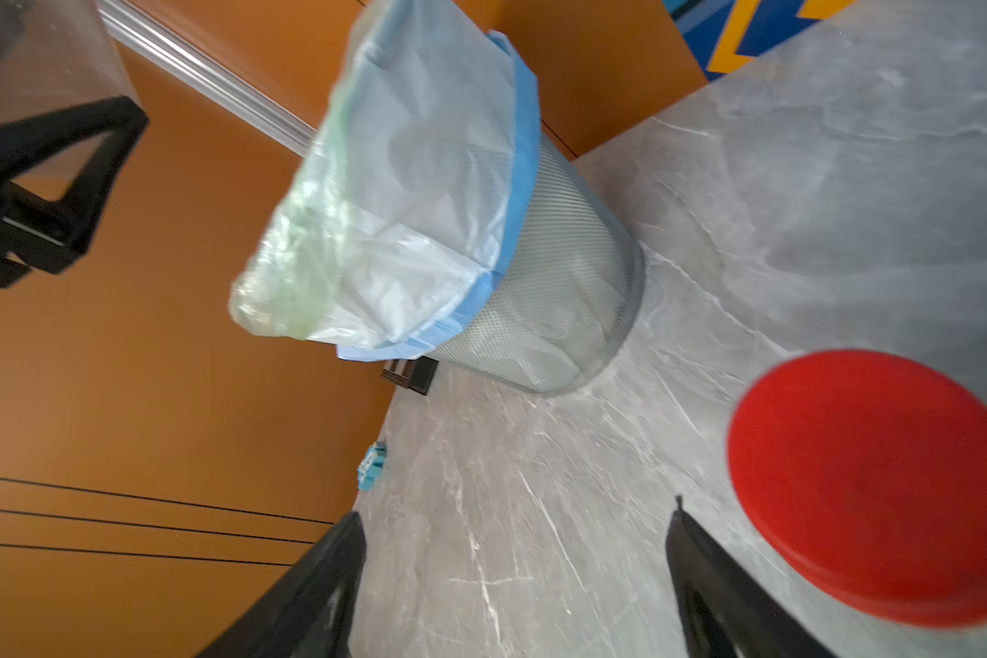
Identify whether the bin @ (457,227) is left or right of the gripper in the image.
Left
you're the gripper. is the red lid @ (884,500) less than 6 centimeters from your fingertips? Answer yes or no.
No
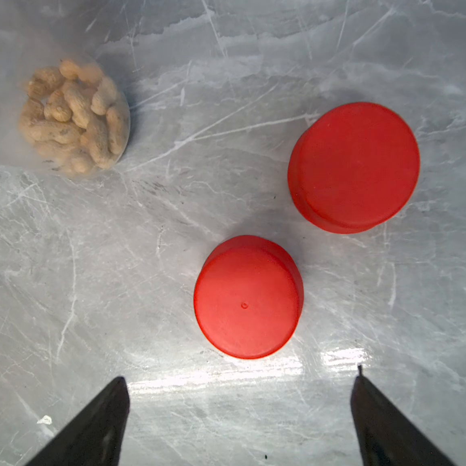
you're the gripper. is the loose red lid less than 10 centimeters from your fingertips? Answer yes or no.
Yes
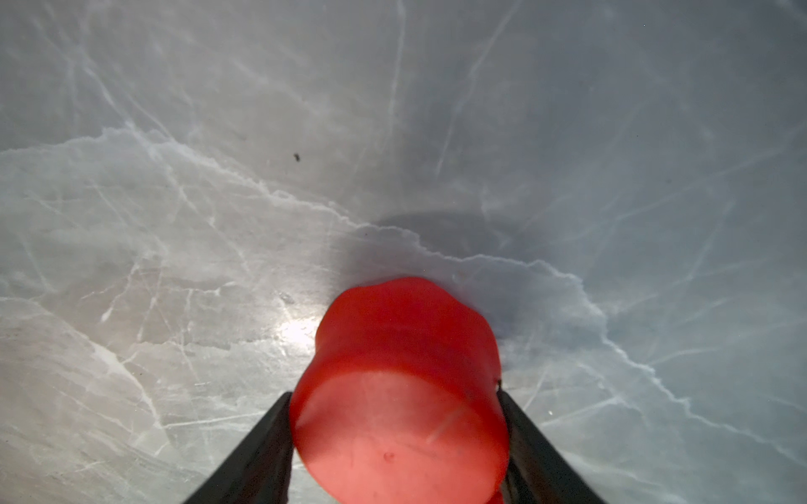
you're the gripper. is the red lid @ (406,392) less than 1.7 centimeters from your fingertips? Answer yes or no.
No
